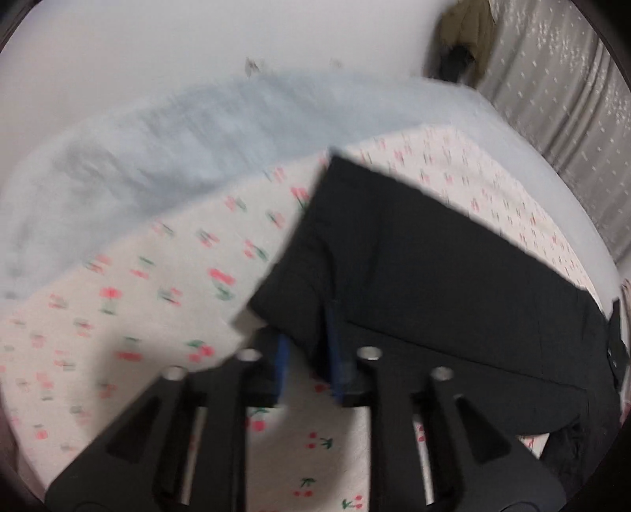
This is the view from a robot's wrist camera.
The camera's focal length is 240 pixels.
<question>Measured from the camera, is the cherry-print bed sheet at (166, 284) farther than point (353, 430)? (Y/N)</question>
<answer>Y</answer>
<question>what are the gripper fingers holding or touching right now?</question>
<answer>a piece of black fabric</answer>
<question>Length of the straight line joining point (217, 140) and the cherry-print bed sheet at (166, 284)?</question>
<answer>That's roughly 5.6 in.</answer>
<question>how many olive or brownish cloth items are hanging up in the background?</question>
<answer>there's one, near the top right by the curtain.</answer>
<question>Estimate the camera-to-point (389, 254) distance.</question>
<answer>Close to 5.8 in.</answer>
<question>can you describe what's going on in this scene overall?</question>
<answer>a black two-fingered gripper is at the edge of some black fabric lying on a pale sheet with a red and green cherry print. behind it there's a pale bluish-grey surface and a plain light wall. a grey patterned curtain hangs at the top right, next to a brownish cloth item.</answer>
